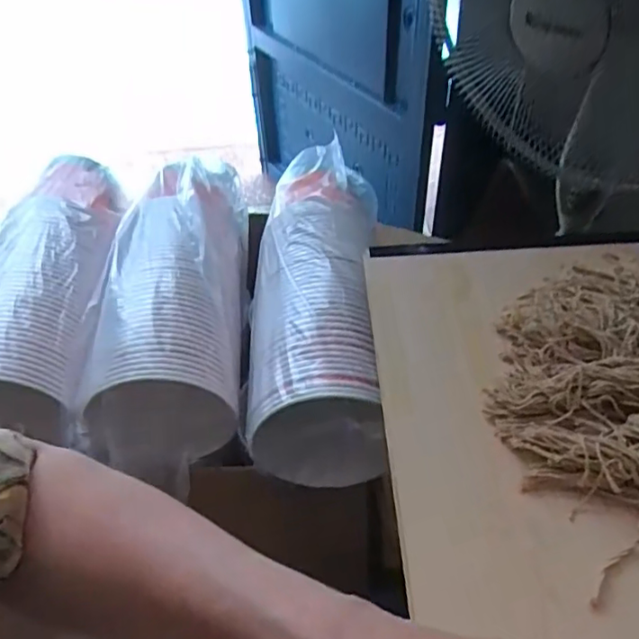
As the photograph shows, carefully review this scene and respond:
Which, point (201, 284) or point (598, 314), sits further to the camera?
point (201, 284)

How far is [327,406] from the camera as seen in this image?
604mm

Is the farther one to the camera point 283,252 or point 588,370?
point 283,252

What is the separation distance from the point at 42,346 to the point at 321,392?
0.33 metres

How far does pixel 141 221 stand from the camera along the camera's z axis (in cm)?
79.6

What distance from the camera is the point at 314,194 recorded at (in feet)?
2.73

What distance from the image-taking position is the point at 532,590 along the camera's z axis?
40.4cm

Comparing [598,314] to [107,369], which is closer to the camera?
[598,314]

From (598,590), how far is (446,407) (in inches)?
6.83

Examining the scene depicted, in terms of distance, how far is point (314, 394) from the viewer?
56.1 centimetres

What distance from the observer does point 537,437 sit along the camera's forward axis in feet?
1.52

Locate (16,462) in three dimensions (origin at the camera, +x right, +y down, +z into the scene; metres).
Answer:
(-0.146, 0.069, 0.285)

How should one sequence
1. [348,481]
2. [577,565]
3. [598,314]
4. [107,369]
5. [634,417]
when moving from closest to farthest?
[577,565] → [634,417] → [598,314] → [107,369] → [348,481]

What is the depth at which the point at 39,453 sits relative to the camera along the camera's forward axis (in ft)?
1.02

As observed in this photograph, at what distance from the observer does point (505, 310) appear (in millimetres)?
578

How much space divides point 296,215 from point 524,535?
504 millimetres

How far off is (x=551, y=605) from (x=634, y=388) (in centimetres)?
18.5

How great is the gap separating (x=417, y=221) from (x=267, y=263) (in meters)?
0.79

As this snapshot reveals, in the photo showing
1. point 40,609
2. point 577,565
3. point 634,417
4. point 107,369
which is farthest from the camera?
point 107,369

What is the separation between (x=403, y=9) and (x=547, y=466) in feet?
3.28

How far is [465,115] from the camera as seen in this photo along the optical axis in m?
1.25

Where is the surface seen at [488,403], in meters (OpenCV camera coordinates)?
(0.143, 0.071, 0.502)

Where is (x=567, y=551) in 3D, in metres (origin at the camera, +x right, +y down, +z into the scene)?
(0.177, 0.165, 0.422)
